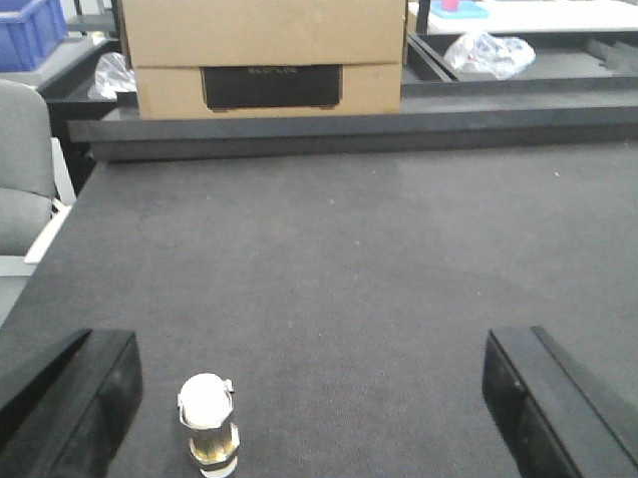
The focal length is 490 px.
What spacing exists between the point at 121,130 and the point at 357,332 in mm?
538

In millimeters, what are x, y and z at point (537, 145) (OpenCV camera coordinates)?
(413, -177, 948)

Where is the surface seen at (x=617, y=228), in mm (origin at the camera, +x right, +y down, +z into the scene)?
(422, -15, 718)

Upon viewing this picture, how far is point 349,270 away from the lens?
0.635m

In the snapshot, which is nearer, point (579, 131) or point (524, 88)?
point (579, 131)

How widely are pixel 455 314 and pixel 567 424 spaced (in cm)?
50.7

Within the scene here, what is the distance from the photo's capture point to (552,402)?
0.088 meters

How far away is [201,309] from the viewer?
576 mm

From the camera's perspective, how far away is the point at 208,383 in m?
0.382

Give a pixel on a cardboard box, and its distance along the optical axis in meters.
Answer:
[264, 50], 0.803 meters

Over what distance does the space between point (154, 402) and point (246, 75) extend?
550 millimetres

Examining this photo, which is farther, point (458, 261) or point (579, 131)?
point (579, 131)

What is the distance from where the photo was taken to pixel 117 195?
0.778 meters

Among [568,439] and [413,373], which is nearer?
[568,439]

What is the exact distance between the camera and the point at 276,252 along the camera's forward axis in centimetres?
66.5

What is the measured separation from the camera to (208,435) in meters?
0.376

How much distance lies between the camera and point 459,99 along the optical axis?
3.593 feet

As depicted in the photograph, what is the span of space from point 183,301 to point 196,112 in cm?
38.4
